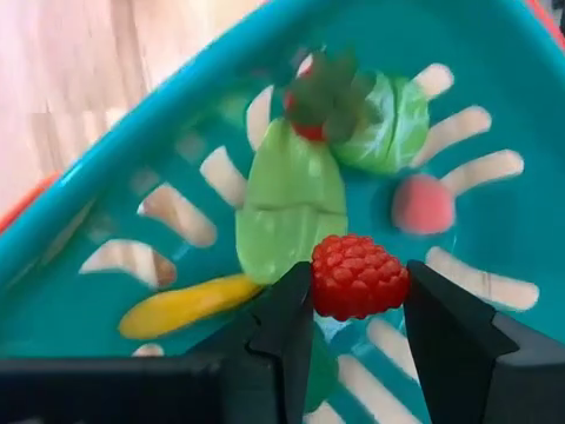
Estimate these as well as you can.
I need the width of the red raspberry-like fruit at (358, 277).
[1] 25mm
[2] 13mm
1
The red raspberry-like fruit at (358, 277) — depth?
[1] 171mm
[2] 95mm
2
